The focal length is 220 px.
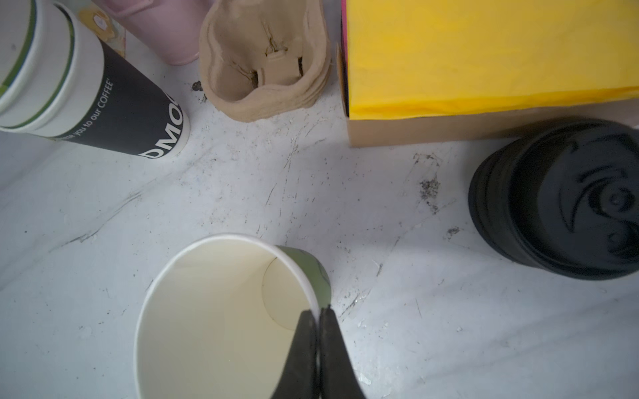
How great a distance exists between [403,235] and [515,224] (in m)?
0.07

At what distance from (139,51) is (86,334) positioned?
315 millimetres

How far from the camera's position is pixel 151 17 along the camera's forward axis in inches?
8.21

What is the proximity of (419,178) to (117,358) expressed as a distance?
340 millimetres

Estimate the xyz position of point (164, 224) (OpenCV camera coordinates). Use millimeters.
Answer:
(-162, 31, 240)

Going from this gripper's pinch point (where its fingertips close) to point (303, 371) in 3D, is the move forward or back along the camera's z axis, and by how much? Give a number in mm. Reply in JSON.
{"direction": "back", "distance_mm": 32}

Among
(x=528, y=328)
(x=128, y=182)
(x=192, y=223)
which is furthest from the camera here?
(x=128, y=182)

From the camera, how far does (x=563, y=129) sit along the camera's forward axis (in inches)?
5.34

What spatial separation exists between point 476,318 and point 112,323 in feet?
1.13

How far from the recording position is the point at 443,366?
169mm

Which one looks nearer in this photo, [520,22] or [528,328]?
[520,22]

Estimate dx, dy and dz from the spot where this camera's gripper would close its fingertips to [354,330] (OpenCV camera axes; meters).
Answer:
(0.033, 0.056, 0.091)

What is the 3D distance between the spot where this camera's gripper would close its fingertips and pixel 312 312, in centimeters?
1.0

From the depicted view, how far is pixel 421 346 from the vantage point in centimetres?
17.4

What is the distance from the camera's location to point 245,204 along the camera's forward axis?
223 millimetres

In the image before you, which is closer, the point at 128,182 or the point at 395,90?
the point at 395,90

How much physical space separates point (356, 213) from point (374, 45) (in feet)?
0.40

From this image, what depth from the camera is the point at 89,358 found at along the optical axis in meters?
0.24

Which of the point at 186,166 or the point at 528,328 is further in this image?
the point at 186,166

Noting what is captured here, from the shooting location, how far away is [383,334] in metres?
0.18

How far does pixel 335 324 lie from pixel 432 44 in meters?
0.17

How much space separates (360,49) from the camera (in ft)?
0.52

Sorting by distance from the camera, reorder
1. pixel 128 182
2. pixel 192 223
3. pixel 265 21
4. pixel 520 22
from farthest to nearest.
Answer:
pixel 128 182
pixel 192 223
pixel 265 21
pixel 520 22

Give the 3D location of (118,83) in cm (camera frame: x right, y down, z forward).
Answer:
(-14.9, -7.8, 16.9)

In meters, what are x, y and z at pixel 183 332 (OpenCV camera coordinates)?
(-0.070, 0.069, 0.119)

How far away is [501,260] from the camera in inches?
6.70

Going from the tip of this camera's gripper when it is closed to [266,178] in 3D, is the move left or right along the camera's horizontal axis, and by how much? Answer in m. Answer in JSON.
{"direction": "left", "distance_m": 0.047}
